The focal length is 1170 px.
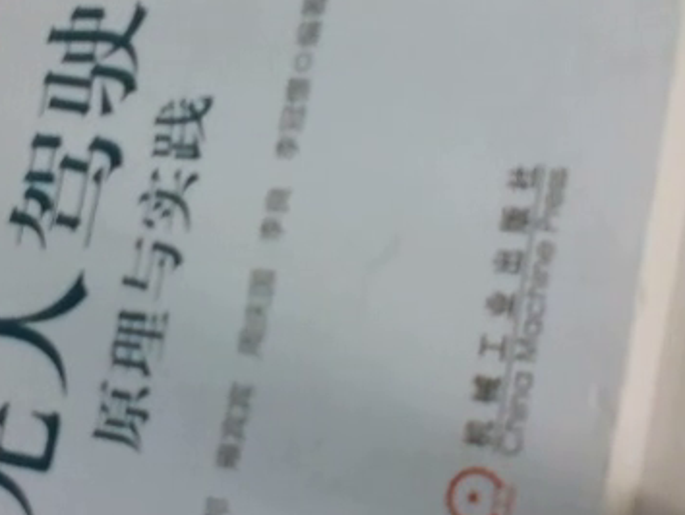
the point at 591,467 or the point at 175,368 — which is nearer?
the point at 591,467

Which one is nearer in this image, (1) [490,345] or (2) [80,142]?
(1) [490,345]

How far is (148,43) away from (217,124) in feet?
0.054

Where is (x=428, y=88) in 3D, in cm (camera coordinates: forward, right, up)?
(13.1, 0.9, 1.8)

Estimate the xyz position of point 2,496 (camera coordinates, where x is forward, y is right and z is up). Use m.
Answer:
(0.145, -0.043, -0.030)

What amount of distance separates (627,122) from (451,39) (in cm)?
2.2

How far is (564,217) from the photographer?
0.122 meters

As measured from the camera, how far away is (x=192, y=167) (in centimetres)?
14.3

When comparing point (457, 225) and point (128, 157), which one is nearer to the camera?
point (457, 225)

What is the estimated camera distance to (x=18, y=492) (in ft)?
0.473

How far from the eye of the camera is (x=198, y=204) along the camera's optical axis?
0.464 feet

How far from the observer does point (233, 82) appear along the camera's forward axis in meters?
0.143

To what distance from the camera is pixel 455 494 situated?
0.121 meters

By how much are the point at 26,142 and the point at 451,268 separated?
0.064 m

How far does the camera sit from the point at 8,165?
15.7 centimetres

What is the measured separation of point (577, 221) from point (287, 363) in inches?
1.37

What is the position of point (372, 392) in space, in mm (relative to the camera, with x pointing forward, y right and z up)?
(127, 3, -15)

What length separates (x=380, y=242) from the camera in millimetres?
130

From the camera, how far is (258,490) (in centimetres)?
13.0

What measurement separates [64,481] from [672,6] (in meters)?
0.087

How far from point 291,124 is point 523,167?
0.028 metres
